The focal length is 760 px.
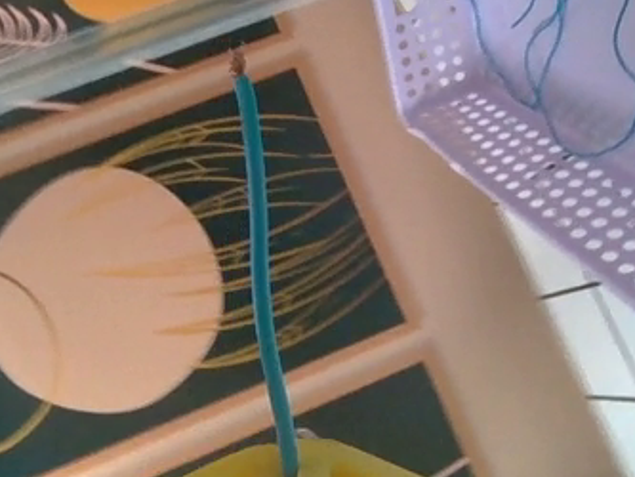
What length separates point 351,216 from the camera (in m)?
0.821

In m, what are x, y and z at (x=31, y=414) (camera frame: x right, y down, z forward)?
(-0.289, 0.178, 0.751)

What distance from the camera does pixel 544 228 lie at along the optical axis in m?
0.494

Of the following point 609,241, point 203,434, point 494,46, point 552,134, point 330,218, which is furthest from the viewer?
point 330,218

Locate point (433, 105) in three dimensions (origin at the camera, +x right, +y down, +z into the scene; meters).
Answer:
(0.099, -0.113, 0.645)

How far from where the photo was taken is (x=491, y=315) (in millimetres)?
806

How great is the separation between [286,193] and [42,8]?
31.2 centimetres

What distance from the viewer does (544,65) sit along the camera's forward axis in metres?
0.557

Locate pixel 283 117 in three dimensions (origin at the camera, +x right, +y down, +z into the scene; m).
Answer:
(-0.039, -0.135, 0.832)

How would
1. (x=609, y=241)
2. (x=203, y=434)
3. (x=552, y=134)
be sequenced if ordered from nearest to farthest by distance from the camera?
(x=609, y=241) < (x=552, y=134) < (x=203, y=434)

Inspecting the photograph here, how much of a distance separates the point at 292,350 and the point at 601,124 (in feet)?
1.304

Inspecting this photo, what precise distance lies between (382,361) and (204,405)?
0.618 ft

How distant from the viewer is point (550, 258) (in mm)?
686

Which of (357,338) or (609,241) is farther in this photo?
(357,338)

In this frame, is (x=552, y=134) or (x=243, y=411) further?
(x=243, y=411)

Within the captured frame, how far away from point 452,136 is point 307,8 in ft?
1.079

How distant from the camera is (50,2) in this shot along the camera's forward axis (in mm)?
710

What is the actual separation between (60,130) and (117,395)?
0.950ft

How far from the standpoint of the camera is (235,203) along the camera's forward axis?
81.0 cm

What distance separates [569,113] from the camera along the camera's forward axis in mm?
553

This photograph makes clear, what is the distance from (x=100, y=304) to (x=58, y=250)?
7.3 cm

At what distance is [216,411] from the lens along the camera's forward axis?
30.40 inches

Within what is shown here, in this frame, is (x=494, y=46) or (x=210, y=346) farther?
(x=210, y=346)
